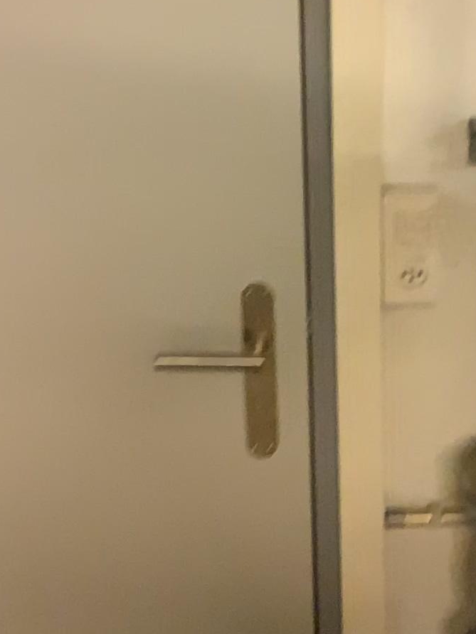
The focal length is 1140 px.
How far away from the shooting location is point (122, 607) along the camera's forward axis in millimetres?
1591

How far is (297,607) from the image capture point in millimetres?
1573

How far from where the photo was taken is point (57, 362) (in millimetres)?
1473

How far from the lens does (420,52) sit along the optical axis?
51.8 inches

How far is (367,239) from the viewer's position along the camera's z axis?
1.37 metres

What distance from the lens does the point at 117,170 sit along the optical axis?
54.2 inches

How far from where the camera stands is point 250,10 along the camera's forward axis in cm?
130

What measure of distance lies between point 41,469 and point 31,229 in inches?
12.7

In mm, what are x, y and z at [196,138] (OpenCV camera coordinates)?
(-50, -213, 1356)

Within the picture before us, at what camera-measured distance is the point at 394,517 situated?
5.01 feet

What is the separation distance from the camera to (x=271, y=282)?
1.41 metres

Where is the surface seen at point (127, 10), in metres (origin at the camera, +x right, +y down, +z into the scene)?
(-0.13, -0.36, 1.31)

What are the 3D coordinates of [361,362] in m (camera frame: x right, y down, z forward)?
(0.16, 0.06, 1.44)
